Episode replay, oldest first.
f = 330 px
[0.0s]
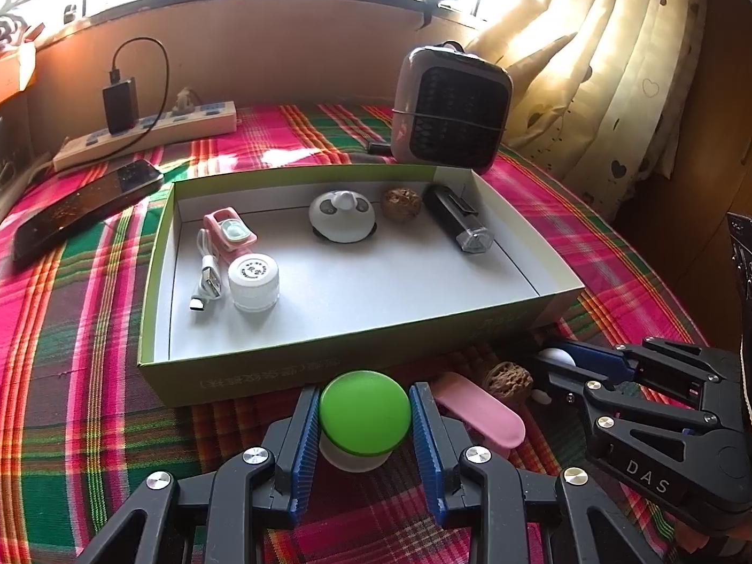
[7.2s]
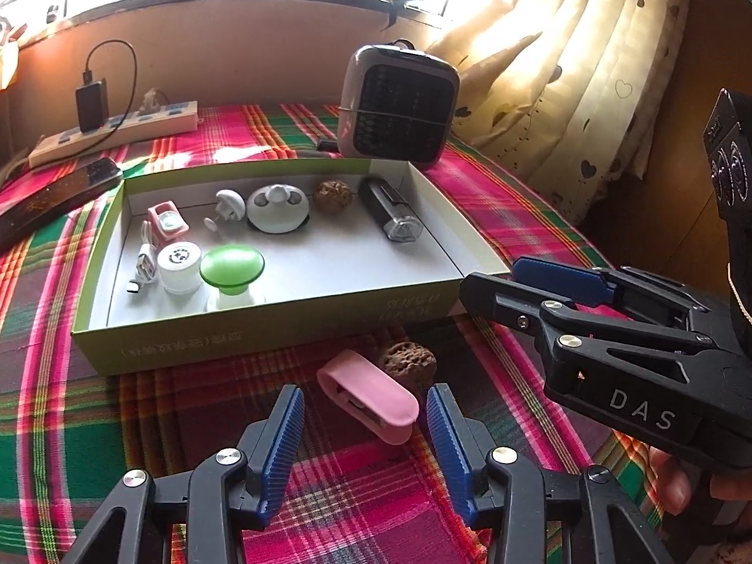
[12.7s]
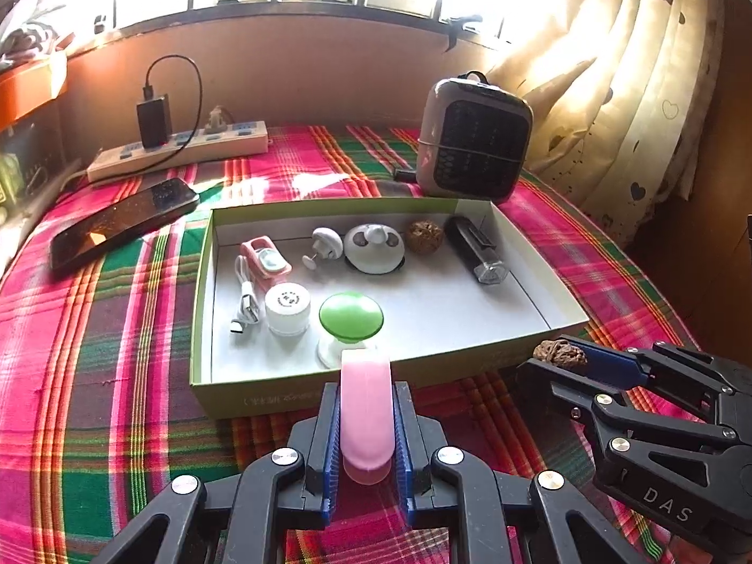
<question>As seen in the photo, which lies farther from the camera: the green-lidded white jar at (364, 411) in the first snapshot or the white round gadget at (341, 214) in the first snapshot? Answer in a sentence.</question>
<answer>Of the green-lidded white jar at (364, 411) in the first snapshot and the white round gadget at (341, 214) in the first snapshot, the more distant from the viewpoint is the white round gadget.</answer>
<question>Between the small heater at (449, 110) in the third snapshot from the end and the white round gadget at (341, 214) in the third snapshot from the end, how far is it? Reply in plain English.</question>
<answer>Straight-line distance, the white round gadget at (341, 214) in the third snapshot from the end to the small heater at (449, 110) in the third snapshot from the end: 16.8 centimeters.</answer>
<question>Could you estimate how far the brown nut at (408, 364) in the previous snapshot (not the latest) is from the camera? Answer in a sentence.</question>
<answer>The camera is separated from the brown nut at (408, 364) in the previous snapshot (not the latest) by 14.3 centimeters.</answer>
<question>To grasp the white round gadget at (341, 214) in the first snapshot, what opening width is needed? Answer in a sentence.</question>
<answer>For the white round gadget at (341, 214) in the first snapshot, the width is 4.4 centimeters.</answer>
